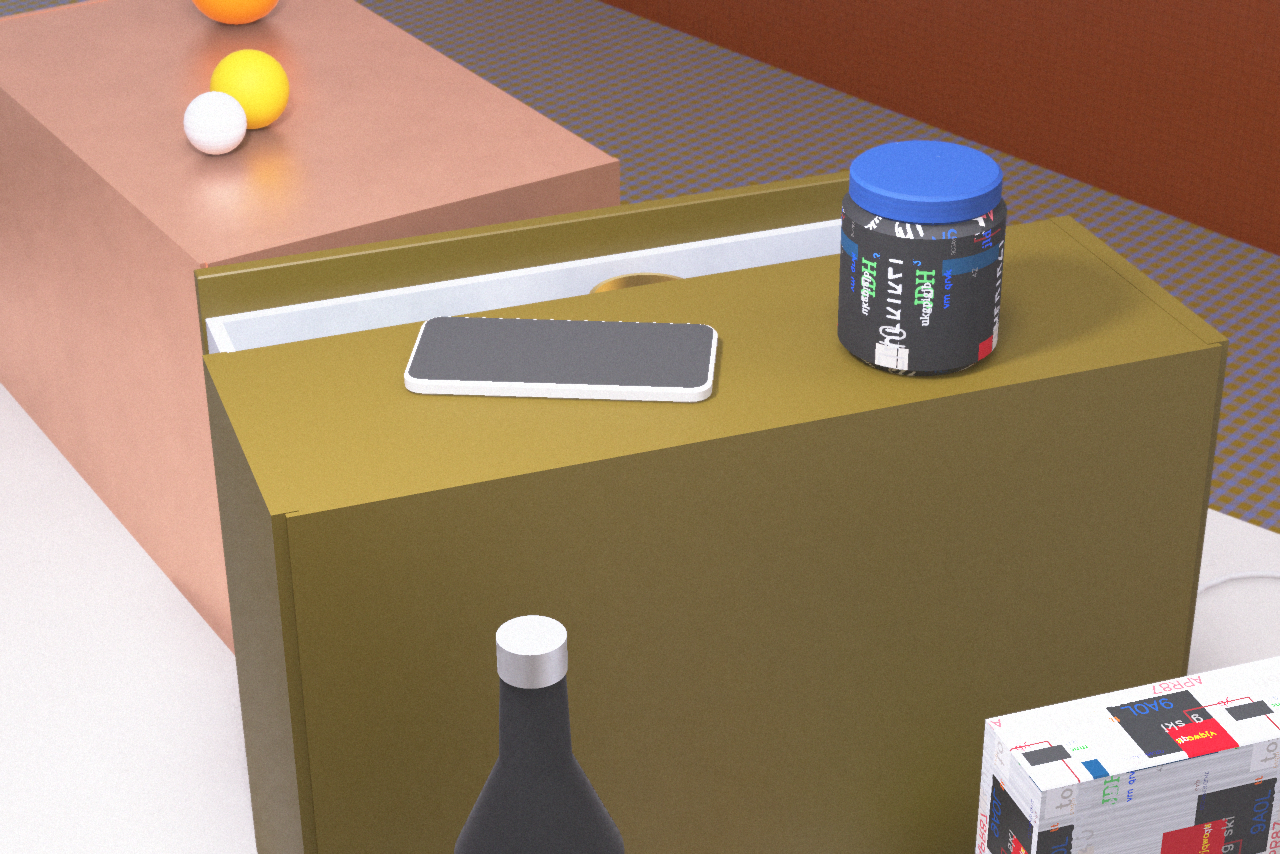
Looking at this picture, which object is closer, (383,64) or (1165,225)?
(383,64)

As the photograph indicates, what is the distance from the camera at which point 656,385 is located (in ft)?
3.749

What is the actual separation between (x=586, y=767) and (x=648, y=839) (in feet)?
0.208

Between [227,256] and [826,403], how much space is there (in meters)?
0.416

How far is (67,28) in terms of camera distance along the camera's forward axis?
1731mm

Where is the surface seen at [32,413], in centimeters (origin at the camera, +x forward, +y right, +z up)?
(179.1, -46.1, 1.0)

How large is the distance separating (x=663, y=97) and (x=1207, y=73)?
121.6 cm

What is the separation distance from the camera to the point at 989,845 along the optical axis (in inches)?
40.53

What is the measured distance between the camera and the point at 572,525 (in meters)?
1.108

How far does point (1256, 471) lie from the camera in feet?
11.748

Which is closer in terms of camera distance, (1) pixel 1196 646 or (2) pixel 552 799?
(2) pixel 552 799

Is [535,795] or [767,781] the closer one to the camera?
[535,795]

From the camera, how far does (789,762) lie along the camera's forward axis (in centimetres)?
122.2

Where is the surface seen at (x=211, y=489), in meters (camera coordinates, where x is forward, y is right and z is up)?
(1.465, -0.266, -0.039)

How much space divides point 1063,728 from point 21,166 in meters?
0.929

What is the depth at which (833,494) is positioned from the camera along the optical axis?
1.152 metres

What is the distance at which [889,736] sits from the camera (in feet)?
4.060
